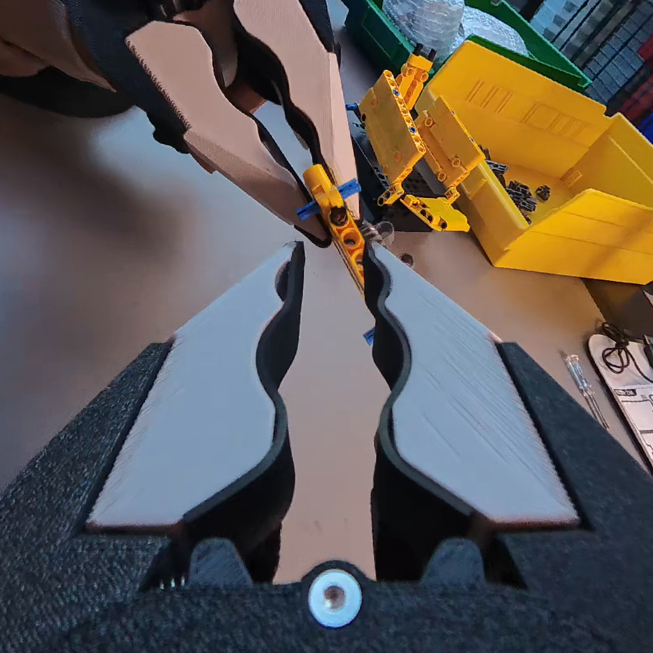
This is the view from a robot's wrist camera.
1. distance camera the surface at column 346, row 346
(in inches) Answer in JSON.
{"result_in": 11.0}
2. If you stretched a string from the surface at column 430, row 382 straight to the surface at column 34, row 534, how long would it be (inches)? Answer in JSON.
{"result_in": 2.5}
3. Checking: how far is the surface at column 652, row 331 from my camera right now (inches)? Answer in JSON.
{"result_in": 18.7}
